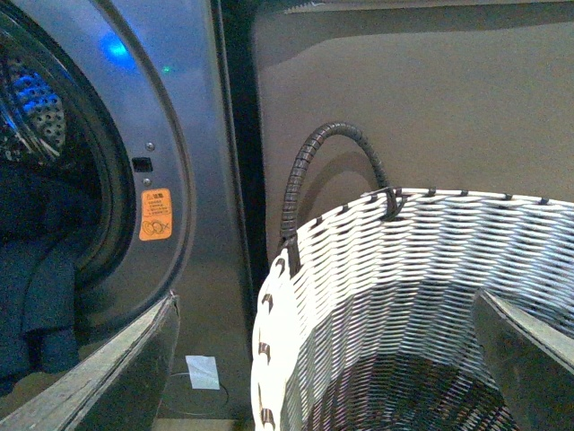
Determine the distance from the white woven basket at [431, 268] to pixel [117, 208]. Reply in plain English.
Taking depth into account, the white woven basket at [431, 268] and pixel [117, 208] are 35 cm apart.
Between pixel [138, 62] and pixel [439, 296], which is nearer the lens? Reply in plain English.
Out of pixel [439, 296] and pixel [138, 62], closest to the camera is pixel [138, 62].
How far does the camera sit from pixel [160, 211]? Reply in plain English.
The camera is separated from pixel [160, 211] by 37 cm.
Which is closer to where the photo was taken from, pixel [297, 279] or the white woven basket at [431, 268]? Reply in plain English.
Of the two, pixel [297, 279] and the white woven basket at [431, 268], the one nearest the camera is pixel [297, 279].
